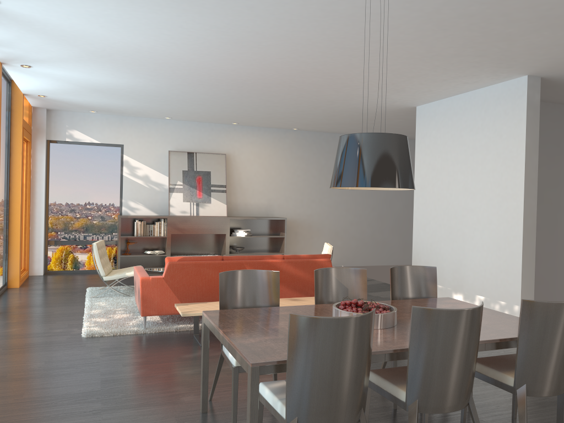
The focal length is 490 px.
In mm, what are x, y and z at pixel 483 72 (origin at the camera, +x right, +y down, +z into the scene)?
(2469, -1649, 5975)

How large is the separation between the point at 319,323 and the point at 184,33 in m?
3.62

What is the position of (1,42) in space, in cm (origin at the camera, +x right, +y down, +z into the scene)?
(-303, -178, 527)

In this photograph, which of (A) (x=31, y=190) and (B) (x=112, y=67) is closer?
(B) (x=112, y=67)

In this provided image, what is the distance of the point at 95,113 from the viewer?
9565 mm

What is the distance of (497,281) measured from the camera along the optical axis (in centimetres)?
643

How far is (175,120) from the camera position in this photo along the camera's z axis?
10184mm

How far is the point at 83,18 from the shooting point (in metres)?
4.51

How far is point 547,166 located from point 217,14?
5831 millimetres

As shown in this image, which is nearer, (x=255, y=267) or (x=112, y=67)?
(x=255, y=267)

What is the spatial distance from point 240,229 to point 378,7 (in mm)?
6594

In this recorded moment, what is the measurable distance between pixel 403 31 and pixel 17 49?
423 centimetres

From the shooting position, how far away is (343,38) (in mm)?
4888

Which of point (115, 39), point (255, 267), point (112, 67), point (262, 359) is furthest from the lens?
point (112, 67)

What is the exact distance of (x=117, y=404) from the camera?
11.6 ft

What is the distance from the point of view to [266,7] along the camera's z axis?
4.16m

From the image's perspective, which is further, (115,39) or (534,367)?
(115,39)

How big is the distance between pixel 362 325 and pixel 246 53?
3.94m

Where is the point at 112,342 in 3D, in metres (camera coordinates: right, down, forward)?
(-1.76, 1.40, 5.06)

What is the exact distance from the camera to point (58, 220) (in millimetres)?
9496

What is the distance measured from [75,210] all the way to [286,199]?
4426mm

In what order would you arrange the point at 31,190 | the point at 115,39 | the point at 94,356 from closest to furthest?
the point at 94,356 < the point at 115,39 < the point at 31,190

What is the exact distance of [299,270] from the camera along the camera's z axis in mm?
5981
